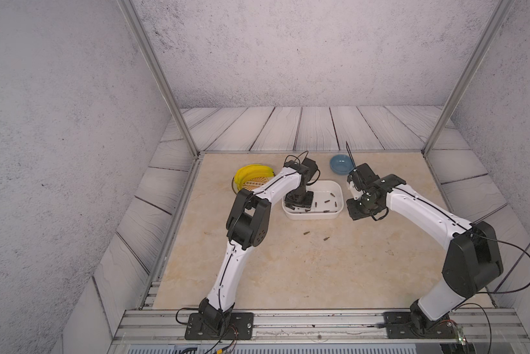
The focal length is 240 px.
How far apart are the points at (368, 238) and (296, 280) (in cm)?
32.1
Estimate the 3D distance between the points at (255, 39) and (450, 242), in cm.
84.7
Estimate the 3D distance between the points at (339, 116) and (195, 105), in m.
0.642
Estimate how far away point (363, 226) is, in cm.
96.9
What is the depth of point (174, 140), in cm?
108.3
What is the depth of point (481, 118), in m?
0.897
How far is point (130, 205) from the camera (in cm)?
78.5
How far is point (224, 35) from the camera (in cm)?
86.0
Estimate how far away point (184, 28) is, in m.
0.837
